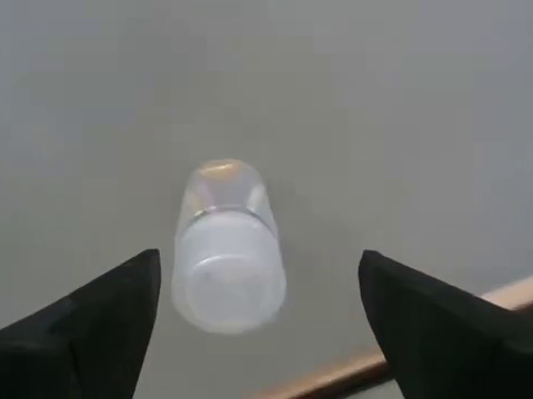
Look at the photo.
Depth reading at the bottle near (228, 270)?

Roughly 9.8 cm

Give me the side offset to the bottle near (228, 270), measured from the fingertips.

Left: 1.0 cm

